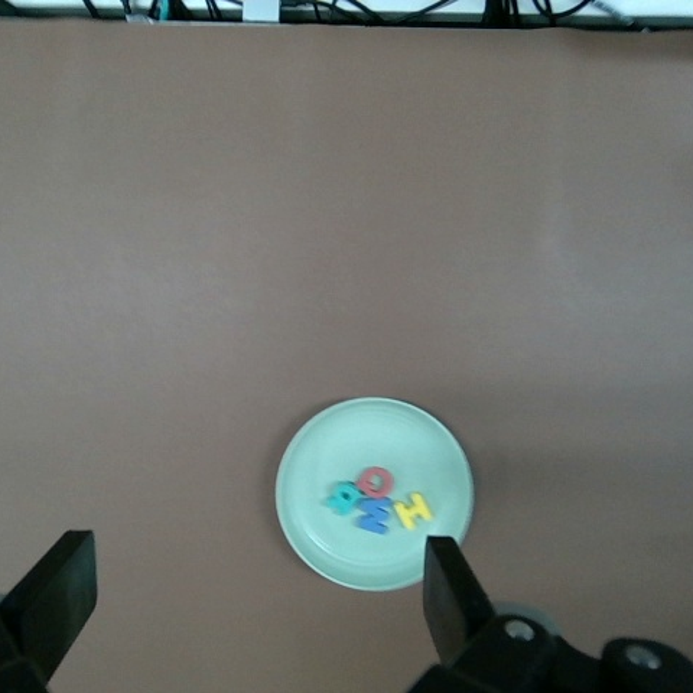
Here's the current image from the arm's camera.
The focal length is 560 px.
Q: Would moving the gripper 18 cm in its pointing direction leave it still before the mint green plate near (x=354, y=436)? Reply YES or NO.
A: YES
Q: You're trying to reach the mint green plate. Move left or right?
A: right
